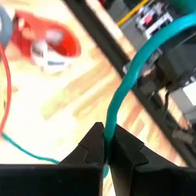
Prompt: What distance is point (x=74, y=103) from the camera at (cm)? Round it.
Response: 35 centimeters

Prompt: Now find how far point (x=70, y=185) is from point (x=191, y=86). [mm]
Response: 3284 millimeters

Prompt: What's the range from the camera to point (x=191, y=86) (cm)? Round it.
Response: 295 centimeters

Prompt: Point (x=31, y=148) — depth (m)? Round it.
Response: 0.26 meters

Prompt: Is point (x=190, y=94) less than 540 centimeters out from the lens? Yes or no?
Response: Yes

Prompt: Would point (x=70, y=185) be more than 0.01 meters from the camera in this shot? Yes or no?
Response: Yes

